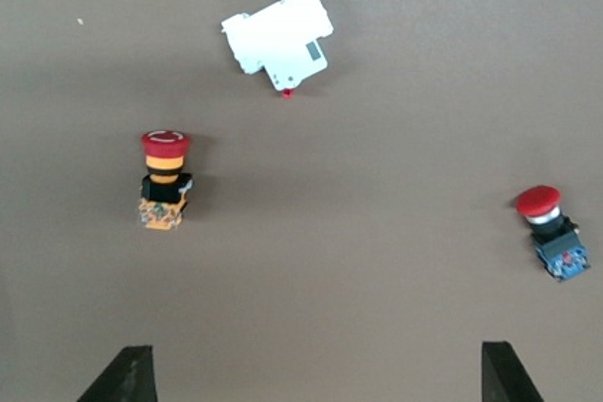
Input: In this wrist-cam shot, is the white breaker at (278, 36) on the left or the right side of the fingers? Tell me briefly.
Output: Left, that's it.
Input: Looking at the wrist feed, should the fingers be moved up or down to point at the white breaker at (278, 36)? Tell me briefly.
Output: Should be up.
Input: How far to the left or right of where the gripper is pointing is the orange-based button at (163, 180) in centimetres? A rough figure will do. Tell me briefly.
Output: I'd say 14 cm left.
Input: how far ahead along the gripper direction is the orange-based button at (163, 180)
[centimetres] A rough figure will do. Tell me briefly.
Output: 29 cm or so.
Input: Report the distance the white breaker at (278, 36) lies ahead of the fingertips along the gripper's heading. [centimetres] A rough figure will do. Tell me briefly.
Output: About 28 cm along the axis.
